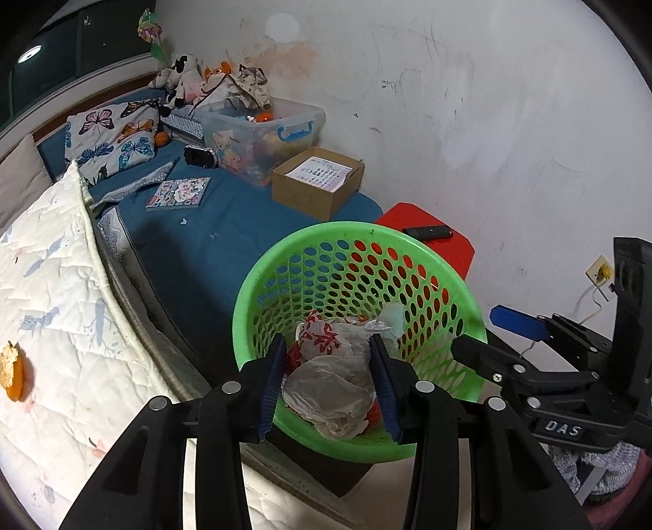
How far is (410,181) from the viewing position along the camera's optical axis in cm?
73.6

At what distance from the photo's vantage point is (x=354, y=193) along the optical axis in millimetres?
849

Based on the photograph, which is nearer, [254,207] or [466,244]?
[466,244]

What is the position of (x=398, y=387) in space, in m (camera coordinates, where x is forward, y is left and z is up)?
(0.079, -0.026, -0.039)

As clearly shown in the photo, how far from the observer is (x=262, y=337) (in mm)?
274

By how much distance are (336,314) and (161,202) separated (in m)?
0.706

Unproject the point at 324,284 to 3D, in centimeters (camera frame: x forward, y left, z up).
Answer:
(37.2, 0.1, -1.1)

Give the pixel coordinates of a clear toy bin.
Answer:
[261, 135]

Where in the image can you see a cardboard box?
(318, 184)

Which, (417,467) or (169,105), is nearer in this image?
(417,467)

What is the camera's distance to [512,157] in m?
0.484

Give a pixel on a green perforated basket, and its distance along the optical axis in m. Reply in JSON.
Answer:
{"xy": [281, 277], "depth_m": 0.292}

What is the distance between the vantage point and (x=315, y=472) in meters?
0.315

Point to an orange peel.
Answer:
(14, 373)

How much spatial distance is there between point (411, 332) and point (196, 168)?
38.07 inches

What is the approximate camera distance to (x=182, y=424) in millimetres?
62

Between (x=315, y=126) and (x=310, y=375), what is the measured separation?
2.899ft

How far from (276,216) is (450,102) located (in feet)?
2.011

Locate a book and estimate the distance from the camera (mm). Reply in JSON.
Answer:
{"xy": [179, 194], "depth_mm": 727}

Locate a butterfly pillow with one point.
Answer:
(112,137)

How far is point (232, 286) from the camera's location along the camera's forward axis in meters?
0.551

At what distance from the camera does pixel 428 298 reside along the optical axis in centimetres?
32.4

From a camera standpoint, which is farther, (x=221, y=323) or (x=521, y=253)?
(x=521, y=253)
